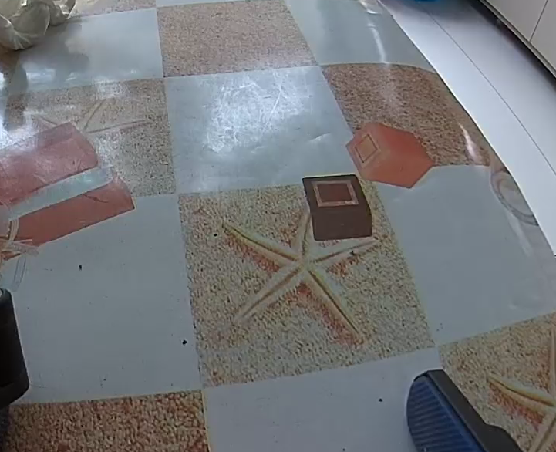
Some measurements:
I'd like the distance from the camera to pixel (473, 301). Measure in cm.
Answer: ~13.4 cm.
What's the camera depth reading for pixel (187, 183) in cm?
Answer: ~15.0 cm.
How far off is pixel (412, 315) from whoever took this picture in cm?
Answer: ~13.0 cm.
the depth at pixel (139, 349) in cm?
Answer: ~11.6 cm.
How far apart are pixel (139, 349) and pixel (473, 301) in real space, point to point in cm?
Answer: ~9.8 cm.
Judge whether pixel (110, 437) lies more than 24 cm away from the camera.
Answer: No.
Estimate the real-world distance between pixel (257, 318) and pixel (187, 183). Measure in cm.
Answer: ~5.2 cm.
